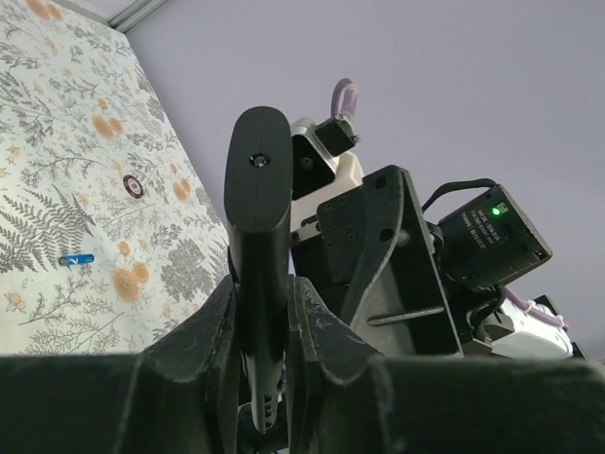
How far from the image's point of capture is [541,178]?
77.9 cm

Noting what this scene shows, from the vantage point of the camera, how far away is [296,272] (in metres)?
0.281

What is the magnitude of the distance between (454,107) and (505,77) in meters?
0.095

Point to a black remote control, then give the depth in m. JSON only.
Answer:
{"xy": [257, 228], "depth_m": 0.081}

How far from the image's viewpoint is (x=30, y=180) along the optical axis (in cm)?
44.8

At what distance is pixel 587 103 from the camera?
746 mm

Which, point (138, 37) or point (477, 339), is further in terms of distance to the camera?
point (138, 37)

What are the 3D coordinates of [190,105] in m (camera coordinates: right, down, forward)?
(-0.238, -0.257, 0.874)

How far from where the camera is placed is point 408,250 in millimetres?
215

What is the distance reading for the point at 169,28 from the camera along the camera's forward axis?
2.808 ft

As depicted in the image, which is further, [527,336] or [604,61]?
[604,61]

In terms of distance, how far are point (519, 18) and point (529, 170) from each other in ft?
0.864

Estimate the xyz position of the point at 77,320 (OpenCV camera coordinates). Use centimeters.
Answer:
(-23.8, 9.8, 42.4)

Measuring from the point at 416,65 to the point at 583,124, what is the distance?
0.988ft

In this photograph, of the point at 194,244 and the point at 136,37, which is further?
the point at 136,37

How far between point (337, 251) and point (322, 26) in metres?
0.682

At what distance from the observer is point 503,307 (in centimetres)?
37.8

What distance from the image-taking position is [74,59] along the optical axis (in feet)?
2.095
